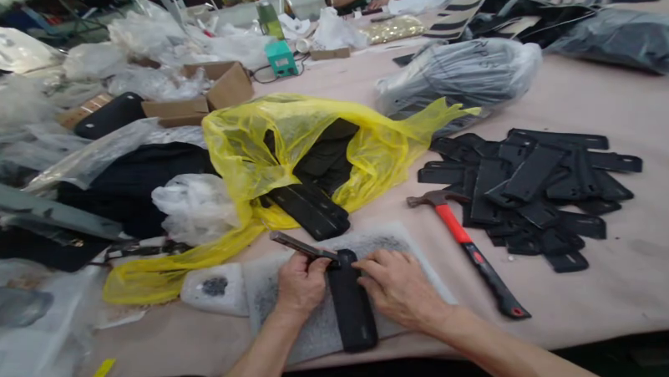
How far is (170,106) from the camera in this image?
2.415 ft

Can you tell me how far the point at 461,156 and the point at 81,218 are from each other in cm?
77.0

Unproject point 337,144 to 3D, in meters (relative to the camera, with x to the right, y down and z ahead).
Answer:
(0.007, -0.135, 0.600)

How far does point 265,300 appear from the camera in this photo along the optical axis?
0.419m

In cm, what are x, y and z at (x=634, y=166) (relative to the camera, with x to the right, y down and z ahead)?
(57.9, -5.8, 53.1)

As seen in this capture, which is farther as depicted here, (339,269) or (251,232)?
(251,232)

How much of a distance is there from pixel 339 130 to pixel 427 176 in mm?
242

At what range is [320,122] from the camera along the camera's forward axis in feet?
1.673

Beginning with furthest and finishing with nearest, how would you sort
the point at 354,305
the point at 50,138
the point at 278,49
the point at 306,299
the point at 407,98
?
the point at 278,49 → the point at 50,138 → the point at 407,98 → the point at 354,305 → the point at 306,299

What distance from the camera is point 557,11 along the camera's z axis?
83.1 centimetres

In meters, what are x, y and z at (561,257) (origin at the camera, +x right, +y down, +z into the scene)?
(0.365, 0.147, 0.441)

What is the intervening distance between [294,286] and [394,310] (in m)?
0.134

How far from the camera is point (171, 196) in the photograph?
47.2 cm

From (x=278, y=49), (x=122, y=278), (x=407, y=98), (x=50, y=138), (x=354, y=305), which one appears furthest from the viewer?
(x=278, y=49)

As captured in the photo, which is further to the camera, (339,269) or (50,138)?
(50,138)

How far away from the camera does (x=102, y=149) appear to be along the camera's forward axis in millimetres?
508

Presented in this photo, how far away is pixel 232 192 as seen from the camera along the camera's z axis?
44.7 cm

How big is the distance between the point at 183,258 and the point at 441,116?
575mm

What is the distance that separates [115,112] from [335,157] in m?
0.712

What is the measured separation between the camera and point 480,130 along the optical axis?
0.641m

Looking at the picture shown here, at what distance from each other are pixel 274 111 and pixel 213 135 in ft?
0.466

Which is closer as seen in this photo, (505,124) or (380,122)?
(380,122)

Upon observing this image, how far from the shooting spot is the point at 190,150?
0.588 metres
